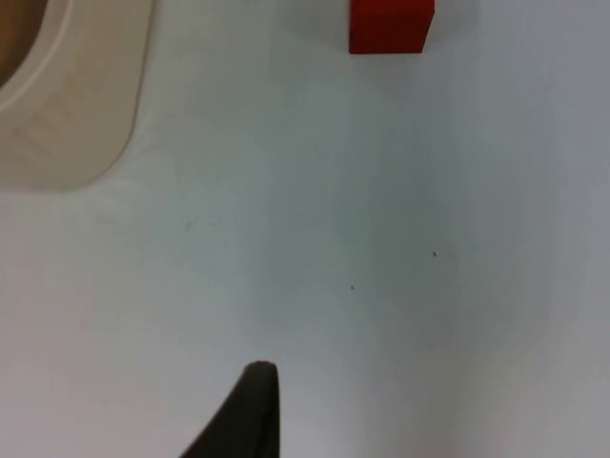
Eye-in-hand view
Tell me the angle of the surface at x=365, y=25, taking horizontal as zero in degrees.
87
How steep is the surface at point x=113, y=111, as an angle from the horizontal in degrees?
84
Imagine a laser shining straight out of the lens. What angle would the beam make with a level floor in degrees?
77
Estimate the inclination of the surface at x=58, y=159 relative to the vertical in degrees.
6
